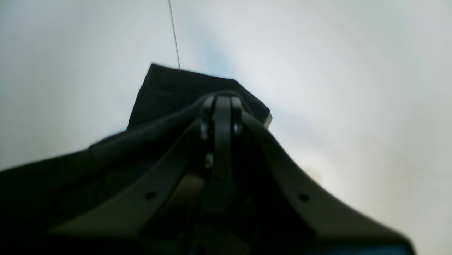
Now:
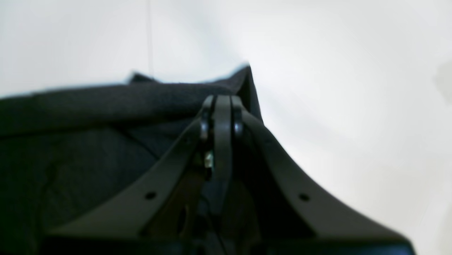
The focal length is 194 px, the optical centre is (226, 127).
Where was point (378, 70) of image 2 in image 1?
[384, 19]
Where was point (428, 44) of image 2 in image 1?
out of view
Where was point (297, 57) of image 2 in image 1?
[306, 16]
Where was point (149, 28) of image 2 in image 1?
[171, 9]
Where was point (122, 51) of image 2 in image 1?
[149, 33]
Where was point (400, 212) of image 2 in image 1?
[416, 146]
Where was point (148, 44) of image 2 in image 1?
[172, 23]
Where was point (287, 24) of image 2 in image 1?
out of view
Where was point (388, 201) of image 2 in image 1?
[403, 137]
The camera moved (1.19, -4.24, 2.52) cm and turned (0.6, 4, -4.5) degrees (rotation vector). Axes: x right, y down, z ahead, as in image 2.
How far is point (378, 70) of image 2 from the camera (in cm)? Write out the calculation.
In image 1: (384, 19)
Lens distortion: small
Without the rotation = (384, 19) rotated by (-0.6, -4, 4.5) degrees = (369, 39)
Parallax in y = 39 - 70 = -31 px
Pixels from centre = 39 - 127 = -88 px
Depth = (focal length × move down - pixels from centre × move ahead) / parallax = (194 × (-4.24) - (-88) × 2.52) / (-31) = (-822.56 - (-221.76)) / (-31) = -600.8 / (-31) = 19.4 cm
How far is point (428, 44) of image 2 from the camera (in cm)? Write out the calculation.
In image 1: out of view, so can't triangulate
Depth ≈ 18.5 cm
